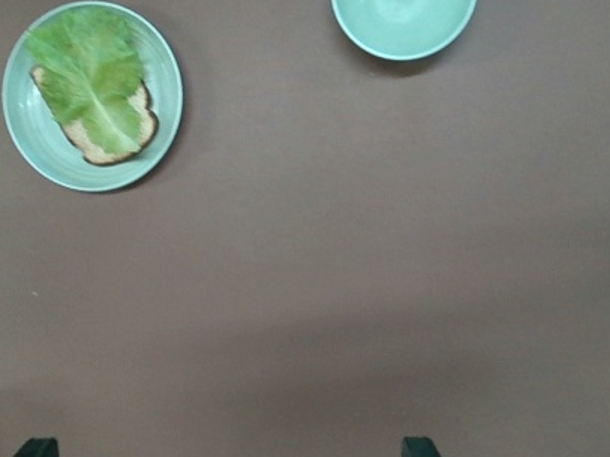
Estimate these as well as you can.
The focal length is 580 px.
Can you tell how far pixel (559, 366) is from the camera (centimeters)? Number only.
61.5
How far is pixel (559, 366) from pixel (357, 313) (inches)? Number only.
8.4
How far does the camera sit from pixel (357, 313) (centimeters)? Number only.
62.5
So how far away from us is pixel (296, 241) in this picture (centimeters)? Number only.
62.3
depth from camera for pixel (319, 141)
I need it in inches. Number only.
24.2
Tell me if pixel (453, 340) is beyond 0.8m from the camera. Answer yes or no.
no
